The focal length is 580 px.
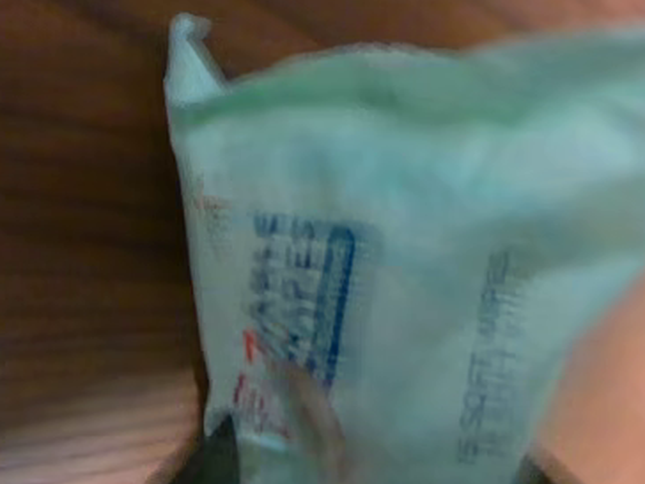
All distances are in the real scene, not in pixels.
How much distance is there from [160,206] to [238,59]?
0.03m

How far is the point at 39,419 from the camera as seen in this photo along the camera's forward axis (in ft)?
0.31

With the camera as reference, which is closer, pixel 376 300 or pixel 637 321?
pixel 376 300

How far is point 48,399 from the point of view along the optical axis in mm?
96

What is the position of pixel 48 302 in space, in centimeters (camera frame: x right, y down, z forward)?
(-4.4, 1.0, 9.3)

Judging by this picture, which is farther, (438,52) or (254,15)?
(438,52)

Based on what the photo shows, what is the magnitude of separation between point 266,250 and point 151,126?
0.03m

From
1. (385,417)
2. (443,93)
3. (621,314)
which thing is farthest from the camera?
(621,314)

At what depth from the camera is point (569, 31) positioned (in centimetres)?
17.6

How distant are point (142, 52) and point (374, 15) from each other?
53 mm

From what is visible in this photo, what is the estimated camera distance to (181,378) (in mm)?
112

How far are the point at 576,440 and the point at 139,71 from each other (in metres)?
0.24

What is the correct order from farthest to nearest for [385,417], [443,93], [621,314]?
[621,314] → [443,93] → [385,417]

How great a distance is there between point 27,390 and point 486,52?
0.412ft

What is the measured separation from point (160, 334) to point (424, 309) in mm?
49

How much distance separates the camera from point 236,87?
0.341ft

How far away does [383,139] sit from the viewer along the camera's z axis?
0.11 meters

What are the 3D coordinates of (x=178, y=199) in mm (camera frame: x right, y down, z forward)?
(-26, -8, 104)

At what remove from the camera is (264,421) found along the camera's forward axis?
0.10 m

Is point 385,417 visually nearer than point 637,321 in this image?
Yes

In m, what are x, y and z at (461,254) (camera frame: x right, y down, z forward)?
(0.027, 0.002, 0.111)

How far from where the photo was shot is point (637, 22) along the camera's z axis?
20.4 cm

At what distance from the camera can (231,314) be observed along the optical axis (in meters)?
0.10
